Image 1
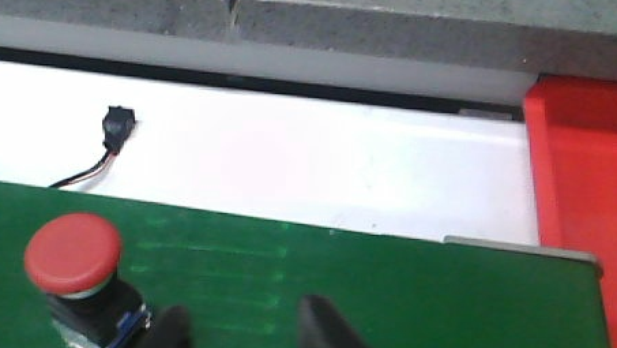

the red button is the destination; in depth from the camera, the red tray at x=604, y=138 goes closer
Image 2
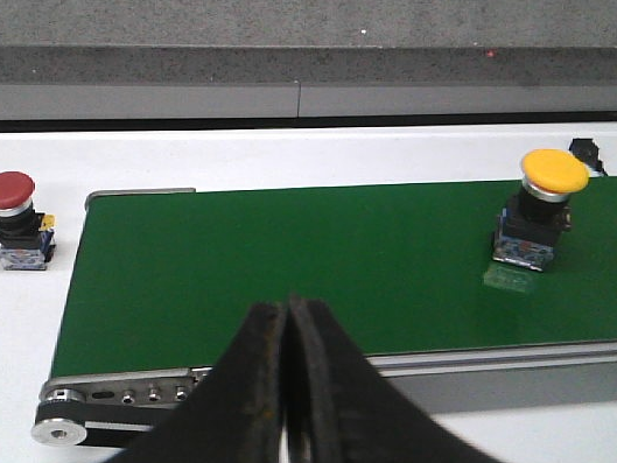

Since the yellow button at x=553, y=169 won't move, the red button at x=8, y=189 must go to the right in the image to meet it.
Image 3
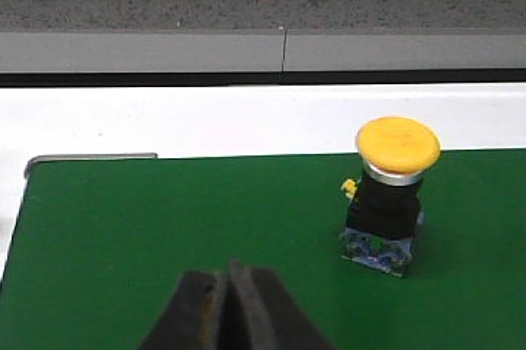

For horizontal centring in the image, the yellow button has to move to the left.
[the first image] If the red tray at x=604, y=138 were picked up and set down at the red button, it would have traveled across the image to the left.
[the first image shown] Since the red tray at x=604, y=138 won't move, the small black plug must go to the right in the image to meet it.
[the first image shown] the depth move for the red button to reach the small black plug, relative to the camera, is farther
